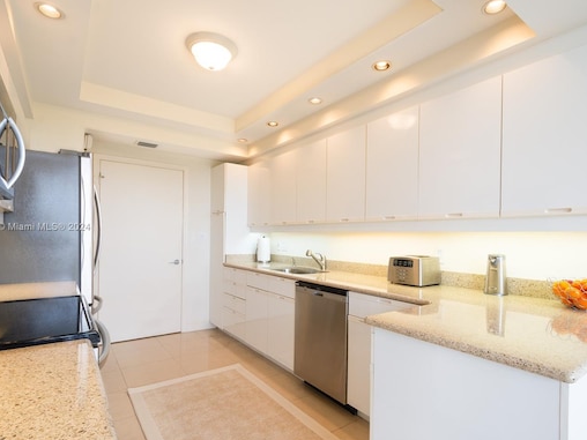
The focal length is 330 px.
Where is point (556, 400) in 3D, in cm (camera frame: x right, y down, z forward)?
(77, 53, 92)

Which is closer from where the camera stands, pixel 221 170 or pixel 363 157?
pixel 363 157

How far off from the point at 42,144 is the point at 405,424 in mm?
3526

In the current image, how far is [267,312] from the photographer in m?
3.31

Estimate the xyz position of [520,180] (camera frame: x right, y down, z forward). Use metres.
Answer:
(1.23, -0.21, 1.73)

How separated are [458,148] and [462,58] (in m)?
0.53

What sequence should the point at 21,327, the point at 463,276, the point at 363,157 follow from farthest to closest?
the point at 363,157
the point at 463,276
the point at 21,327

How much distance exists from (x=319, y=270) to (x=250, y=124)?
1.72 m

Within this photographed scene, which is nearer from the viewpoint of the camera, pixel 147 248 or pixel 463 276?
pixel 463 276

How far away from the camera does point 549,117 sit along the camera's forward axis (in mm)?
1637

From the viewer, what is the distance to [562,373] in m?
0.88

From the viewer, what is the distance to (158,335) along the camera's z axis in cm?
420

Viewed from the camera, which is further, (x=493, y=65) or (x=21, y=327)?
(x=493, y=65)

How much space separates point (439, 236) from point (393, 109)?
1.03 meters

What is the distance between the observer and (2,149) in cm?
134

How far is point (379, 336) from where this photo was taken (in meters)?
1.45

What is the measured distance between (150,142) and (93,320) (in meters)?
2.58

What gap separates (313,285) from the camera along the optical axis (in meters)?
2.71

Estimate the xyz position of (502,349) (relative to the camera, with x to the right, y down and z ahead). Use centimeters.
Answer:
(69, 43, 105)

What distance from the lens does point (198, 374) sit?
3.07 metres

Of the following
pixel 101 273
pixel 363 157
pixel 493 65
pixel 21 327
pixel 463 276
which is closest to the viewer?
pixel 21 327

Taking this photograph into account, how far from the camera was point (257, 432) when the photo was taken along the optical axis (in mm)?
2186

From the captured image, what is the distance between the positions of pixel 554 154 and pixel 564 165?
0.25 ft
